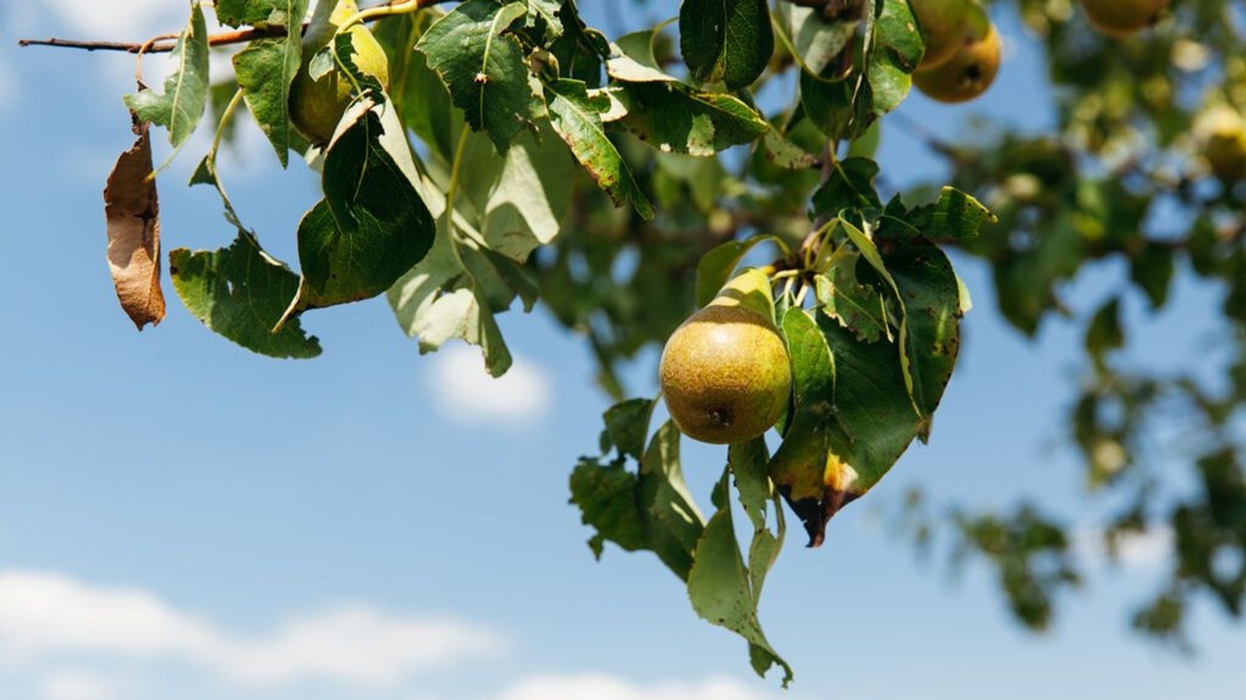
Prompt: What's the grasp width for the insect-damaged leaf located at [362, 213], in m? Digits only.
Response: 0.046

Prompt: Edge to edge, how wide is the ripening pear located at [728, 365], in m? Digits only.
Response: 0.053

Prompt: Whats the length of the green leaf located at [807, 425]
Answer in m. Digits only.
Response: 0.095

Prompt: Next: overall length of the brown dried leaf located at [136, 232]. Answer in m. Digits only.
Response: 0.085

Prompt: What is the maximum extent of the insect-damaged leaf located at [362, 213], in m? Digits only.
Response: 0.079

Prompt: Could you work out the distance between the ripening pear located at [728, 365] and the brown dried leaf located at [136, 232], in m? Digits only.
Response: 0.239

